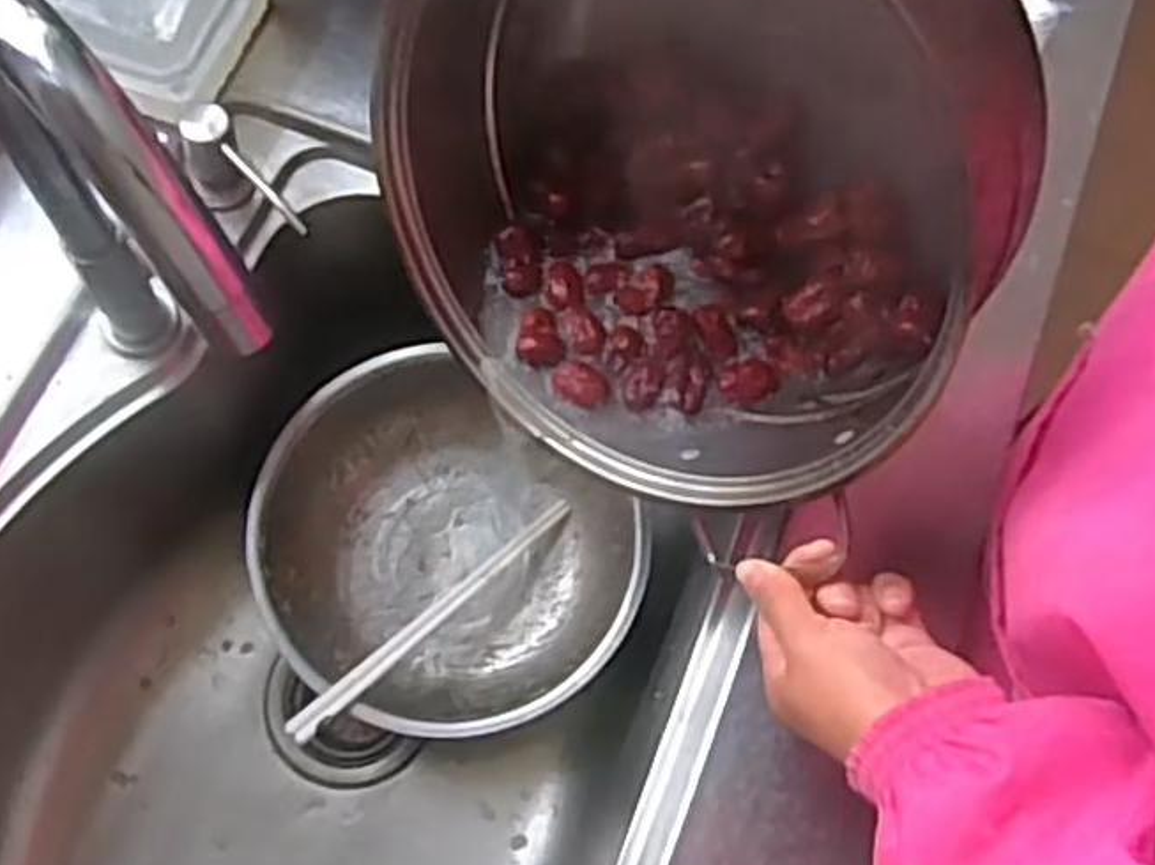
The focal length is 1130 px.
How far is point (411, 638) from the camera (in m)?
0.695
